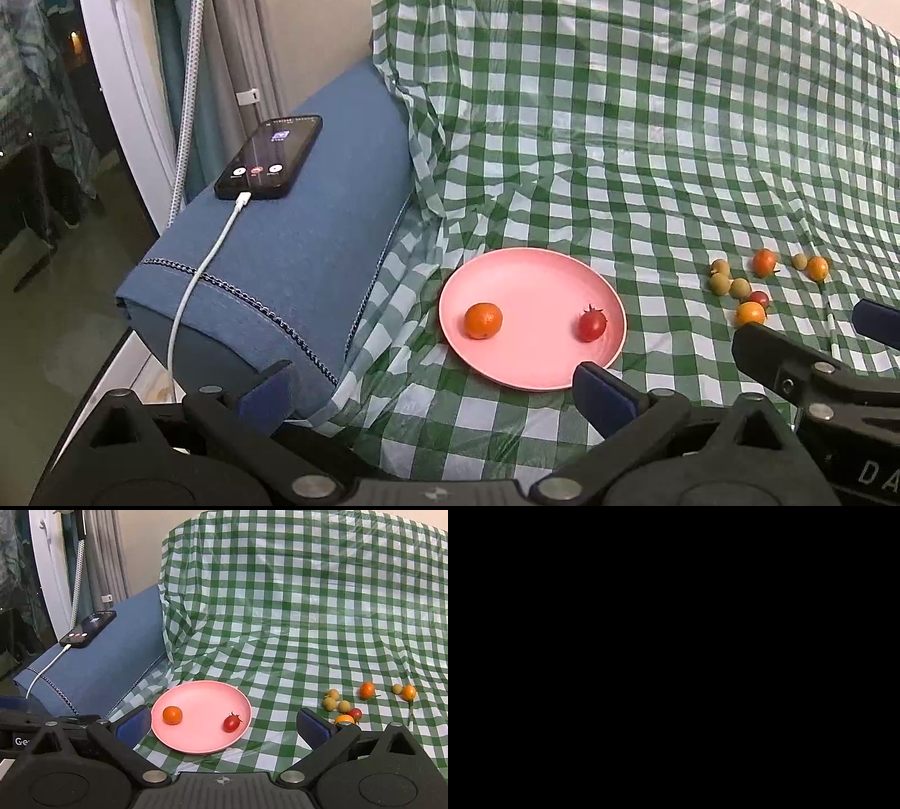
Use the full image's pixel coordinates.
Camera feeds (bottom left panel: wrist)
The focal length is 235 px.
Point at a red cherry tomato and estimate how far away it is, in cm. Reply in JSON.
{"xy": [231, 723], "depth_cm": 41.2}
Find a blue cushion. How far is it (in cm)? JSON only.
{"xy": [102, 657], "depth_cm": 42.3}
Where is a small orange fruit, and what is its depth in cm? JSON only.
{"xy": [173, 715], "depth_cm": 42.8}
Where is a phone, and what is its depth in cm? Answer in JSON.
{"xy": [88, 629], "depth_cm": 45.0}
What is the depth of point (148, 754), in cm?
37.5
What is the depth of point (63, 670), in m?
0.353
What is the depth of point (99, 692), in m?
0.395
